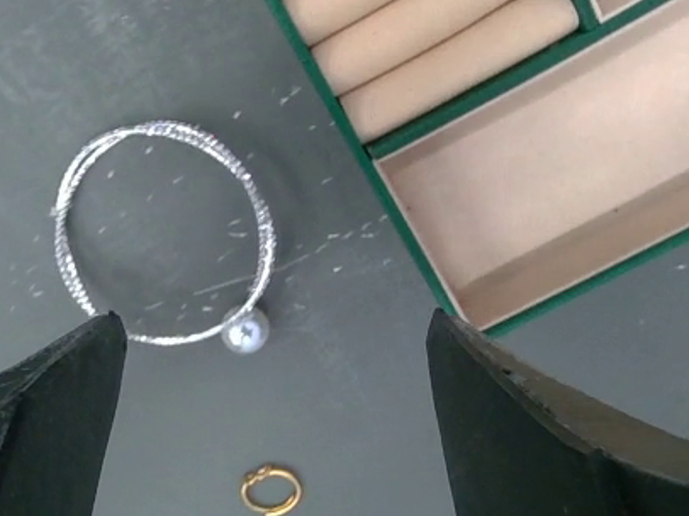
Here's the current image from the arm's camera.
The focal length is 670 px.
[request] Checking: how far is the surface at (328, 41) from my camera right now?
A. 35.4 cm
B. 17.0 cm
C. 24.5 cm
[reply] B. 17.0 cm
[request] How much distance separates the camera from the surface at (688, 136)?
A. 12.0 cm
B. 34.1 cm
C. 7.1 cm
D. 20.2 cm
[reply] D. 20.2 cm
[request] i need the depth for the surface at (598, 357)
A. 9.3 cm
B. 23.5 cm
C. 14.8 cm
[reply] B. 23.5 cm
